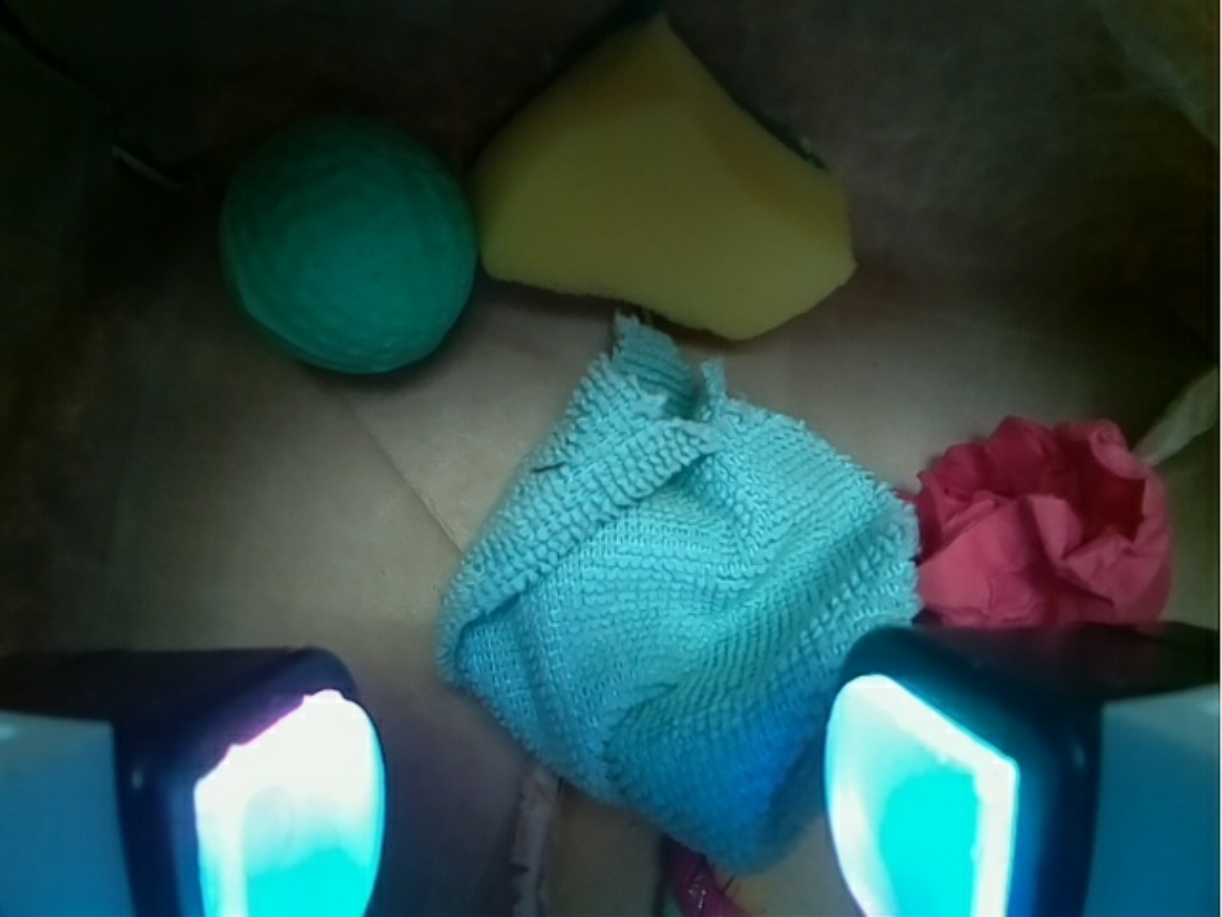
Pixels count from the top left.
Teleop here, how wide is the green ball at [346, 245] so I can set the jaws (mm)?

40

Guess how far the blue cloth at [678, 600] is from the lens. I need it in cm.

9.9

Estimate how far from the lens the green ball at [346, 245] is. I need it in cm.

9.4

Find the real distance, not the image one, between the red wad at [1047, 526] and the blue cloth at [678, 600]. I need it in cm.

5.4

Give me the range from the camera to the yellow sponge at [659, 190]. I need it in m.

0.104

